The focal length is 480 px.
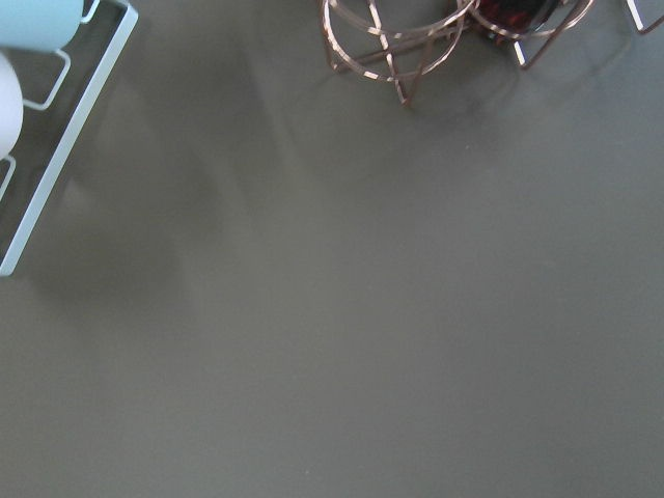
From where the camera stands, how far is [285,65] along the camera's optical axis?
40.3 centimetres

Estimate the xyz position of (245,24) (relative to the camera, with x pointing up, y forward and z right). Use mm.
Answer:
(193, 409, -74)

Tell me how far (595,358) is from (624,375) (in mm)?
24

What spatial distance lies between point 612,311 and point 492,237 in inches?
4.18

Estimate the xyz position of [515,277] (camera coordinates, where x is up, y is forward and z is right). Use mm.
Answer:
(-20, 375, 142)

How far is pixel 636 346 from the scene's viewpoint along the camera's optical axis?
1.197 ft

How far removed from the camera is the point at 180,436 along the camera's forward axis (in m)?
0.38

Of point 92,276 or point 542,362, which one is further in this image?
point 92,276

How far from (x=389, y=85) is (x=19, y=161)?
318 millimetres

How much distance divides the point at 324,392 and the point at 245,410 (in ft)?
0.21

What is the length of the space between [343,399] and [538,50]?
1.048 ft

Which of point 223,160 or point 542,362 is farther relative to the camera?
point 223,160

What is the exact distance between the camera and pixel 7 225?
0.40m

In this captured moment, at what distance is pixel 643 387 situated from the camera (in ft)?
1.19

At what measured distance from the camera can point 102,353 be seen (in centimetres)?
39.0

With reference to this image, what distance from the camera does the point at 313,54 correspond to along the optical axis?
0.40 metres

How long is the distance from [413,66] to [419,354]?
23.1 centimetres

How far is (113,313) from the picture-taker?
1.287ft

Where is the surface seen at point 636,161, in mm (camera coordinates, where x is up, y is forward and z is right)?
(71, 377, 238)

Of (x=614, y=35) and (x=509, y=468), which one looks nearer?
(x=509, y=468)

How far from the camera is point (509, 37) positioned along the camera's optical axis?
372 millimetres
